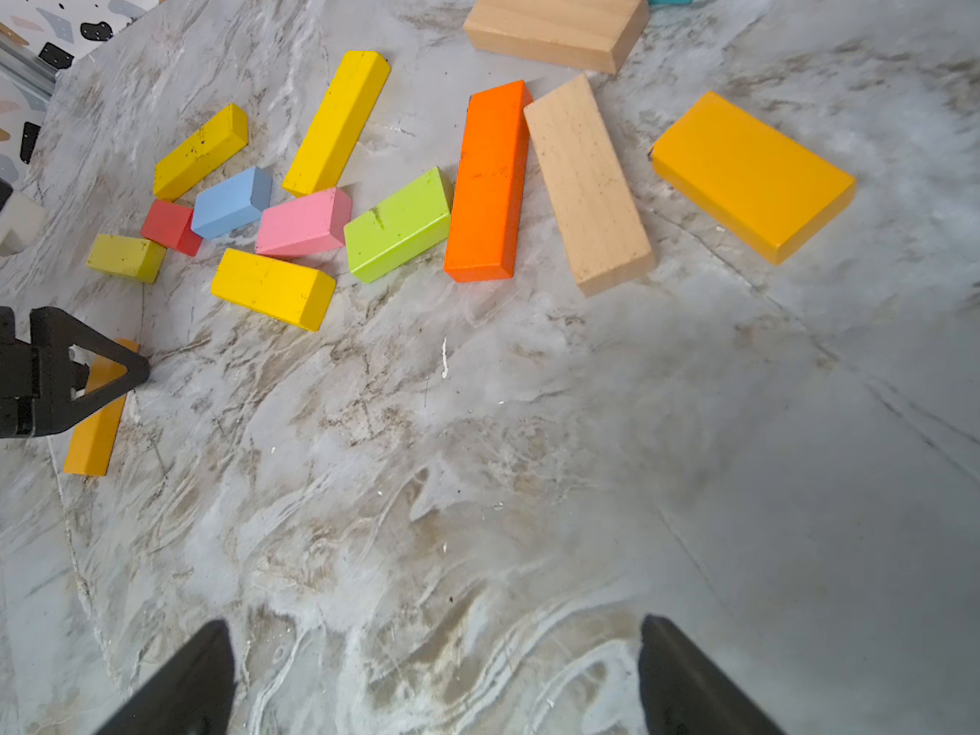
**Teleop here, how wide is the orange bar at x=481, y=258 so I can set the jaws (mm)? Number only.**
31

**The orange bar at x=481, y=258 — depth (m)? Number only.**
0.216

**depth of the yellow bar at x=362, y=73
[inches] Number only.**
11.6

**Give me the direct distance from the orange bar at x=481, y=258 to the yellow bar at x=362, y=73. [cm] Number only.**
15.5

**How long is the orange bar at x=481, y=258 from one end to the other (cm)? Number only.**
9.0

